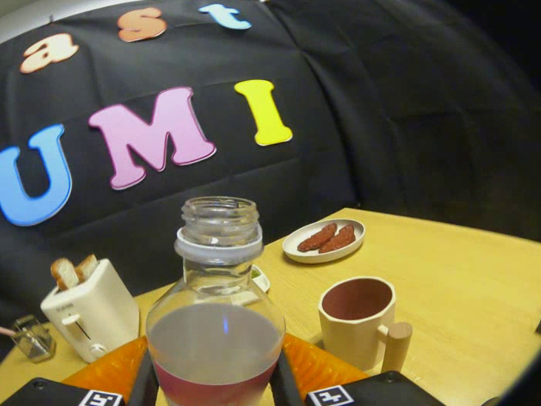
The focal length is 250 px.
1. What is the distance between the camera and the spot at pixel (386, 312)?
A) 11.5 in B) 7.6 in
B
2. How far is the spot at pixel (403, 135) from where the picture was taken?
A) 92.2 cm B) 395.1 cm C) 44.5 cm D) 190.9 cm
A
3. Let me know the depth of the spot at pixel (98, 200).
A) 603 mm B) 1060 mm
A
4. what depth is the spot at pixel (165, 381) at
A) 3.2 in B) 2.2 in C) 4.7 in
A
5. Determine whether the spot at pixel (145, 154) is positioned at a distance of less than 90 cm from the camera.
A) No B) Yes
B
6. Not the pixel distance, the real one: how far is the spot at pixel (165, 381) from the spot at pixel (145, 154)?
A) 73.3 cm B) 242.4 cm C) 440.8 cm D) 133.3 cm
A
